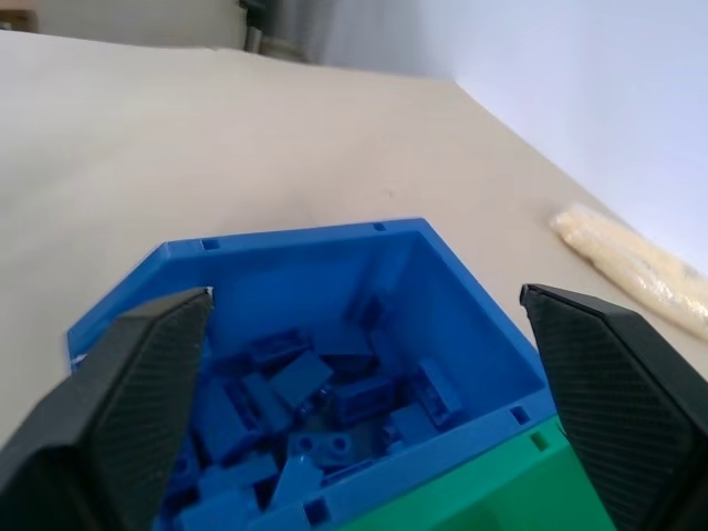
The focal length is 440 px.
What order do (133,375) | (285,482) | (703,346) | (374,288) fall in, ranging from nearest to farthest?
(133,375) < (285,482) < (374,288) < (703,346)

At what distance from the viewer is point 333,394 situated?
226 mm

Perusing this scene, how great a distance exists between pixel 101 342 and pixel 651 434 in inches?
3.34

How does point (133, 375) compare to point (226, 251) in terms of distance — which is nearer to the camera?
point (133, 375)

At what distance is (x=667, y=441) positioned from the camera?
0.196ft

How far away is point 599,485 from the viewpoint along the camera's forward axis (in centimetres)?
7.5

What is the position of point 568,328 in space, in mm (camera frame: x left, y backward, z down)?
(-43, -84, 12)

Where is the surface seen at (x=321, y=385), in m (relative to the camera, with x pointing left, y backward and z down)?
(0.014, -0.222, 0.061)

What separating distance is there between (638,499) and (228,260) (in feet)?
0.536

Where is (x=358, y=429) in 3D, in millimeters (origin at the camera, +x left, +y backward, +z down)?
(-6, -222, 84)

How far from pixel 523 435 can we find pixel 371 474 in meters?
0.064

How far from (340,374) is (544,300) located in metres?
0.164

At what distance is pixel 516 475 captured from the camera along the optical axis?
150 millimetres

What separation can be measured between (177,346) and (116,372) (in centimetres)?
1.8

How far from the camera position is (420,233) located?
244 millimetres

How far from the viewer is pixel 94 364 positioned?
6.5cm

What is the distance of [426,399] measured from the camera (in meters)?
0.232

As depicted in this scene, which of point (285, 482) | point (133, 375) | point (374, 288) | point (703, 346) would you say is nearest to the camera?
point (133, 375)

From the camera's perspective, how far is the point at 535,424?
16.6 cm

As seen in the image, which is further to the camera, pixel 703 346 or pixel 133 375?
pixel 703 346

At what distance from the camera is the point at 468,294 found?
8.70 inches

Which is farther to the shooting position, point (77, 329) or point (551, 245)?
point (551, 245)

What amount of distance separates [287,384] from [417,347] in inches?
3.15
